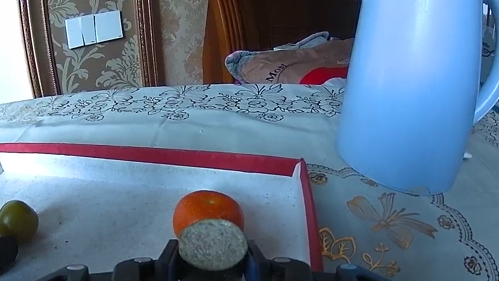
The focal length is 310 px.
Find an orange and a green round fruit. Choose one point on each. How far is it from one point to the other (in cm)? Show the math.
Orange: at (198, 205), depth ≈ 18.1 cm
Green round fruit: at (16, 218), depth ≈ 18.3 cm
Gap across the image ≈ 13.1 cm
Depth gap = 18.3 - 18.1 = 0.2 cm
Straight-line distance = √(gap across the image² + depth gap²) = √(13.1² + 0.2²) = 13.1 cm
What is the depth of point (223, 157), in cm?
23.3
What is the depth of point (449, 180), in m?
0.231
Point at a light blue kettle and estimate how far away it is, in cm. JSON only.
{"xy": [414, 100], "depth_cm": 20.8}
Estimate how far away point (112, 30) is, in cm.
80.5
